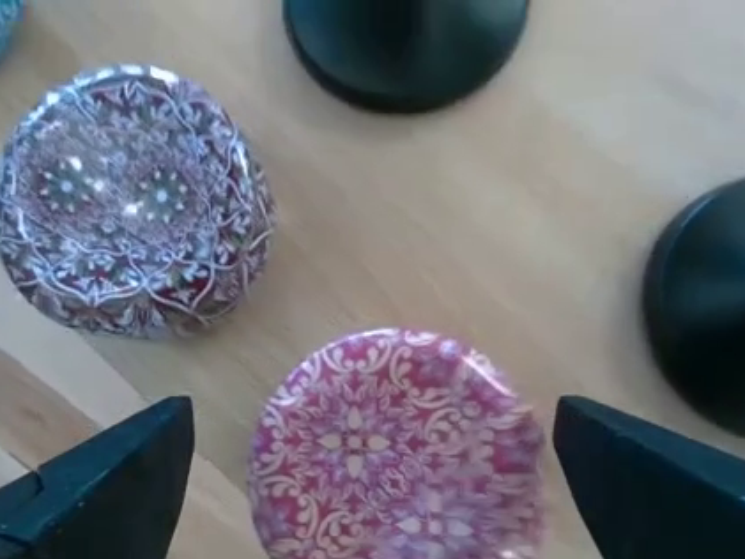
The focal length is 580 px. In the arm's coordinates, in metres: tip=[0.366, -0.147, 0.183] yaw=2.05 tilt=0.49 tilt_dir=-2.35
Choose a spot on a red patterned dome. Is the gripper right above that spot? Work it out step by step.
Red patterned dome: at (395, 469)
Where the gripper would land: (388, 415)
Gap right in the image ~ 0.001 m
Gap up in the image ~ -0.011 m
Image right, in the arm's axes = (cos(yaw), sin(yaw)) = (cos(2.05), sin(2.05)) = (-0.461, 0.887)
Image up, in the arm's axes = (-sin(yaw), cos(yaw)) = (-0.887, -0.461)
Move = gap right * image right + gap up * image up = 0.001 * (-0.461, 0.887) + (-0.011) * (-0.887, -0.461) = (0.009, 0.006) m
New position = tip + move = (0.366, -0.147) + (0.009, 0.006) = (0.375, -0.141) m
Length of the move = sqrt(0.009**2 + 0.006**2) = 0.011 m
Lined up (within 0.02 m)? 0.011 < 0.02, so yes
